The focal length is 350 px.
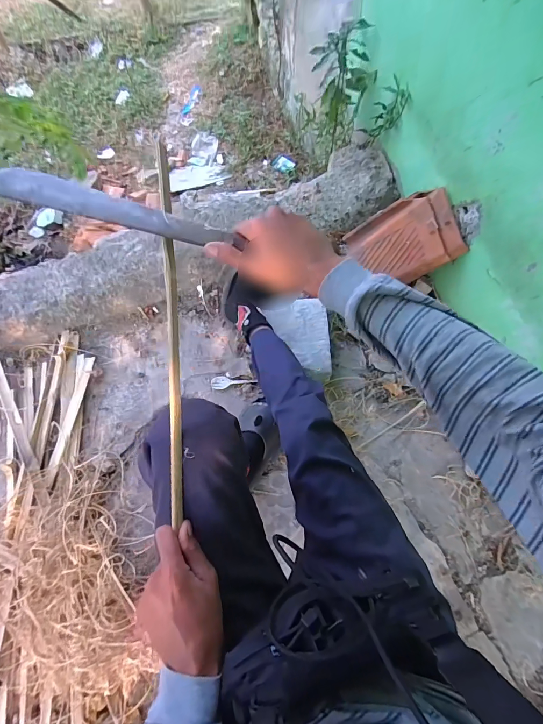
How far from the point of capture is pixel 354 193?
3.755 ft

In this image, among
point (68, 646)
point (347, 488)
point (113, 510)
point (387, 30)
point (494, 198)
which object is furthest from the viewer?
point (387, 30)

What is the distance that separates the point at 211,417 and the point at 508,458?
1.022 feet

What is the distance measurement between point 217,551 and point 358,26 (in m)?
1.457

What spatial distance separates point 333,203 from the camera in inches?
45.72

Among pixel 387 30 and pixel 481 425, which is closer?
pixel 481 425

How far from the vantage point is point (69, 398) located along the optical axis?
1.016 meters

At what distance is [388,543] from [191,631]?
0.347m

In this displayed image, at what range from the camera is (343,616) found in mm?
372

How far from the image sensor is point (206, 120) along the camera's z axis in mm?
2188

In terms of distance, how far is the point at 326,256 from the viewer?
40.2 cm

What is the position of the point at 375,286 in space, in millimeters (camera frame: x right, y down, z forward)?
(105, -76, 357)

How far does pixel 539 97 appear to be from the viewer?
2.098 ft

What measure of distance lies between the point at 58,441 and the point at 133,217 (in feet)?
2.563

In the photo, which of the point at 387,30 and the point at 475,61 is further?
the point at 387,30

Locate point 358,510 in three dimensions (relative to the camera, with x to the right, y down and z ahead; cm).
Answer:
(14.4, 24.5, 58.3)

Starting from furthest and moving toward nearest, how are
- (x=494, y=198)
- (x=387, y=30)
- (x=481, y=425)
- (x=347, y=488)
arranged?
1. (x=387, y=30)
2. (x=494, y=198)
3. (x=347, y=488)
4. (x=481, y=425)

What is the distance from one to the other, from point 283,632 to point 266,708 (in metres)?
0.060

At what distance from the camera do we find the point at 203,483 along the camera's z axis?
1.320 ft

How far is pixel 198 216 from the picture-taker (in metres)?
1.182

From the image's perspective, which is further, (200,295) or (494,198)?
(200,295)

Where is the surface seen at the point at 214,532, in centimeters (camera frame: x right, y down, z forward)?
(-6.6, 19.6, 40.6)

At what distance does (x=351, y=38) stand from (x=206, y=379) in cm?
116.1
